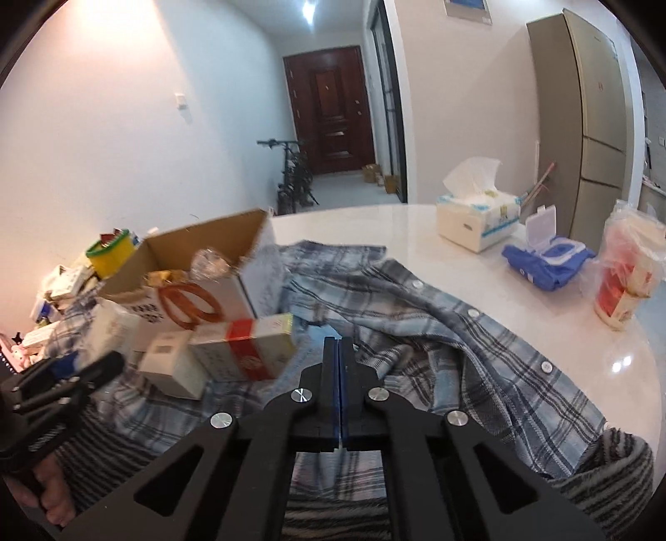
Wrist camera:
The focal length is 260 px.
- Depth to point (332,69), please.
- Around 296.0 cm
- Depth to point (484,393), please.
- Around 13.8 cm
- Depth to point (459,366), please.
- Around 16.4 cm
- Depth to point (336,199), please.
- Around 291.9 cm
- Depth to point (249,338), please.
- Around 18.2 cm
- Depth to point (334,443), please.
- Around 6.4 cm
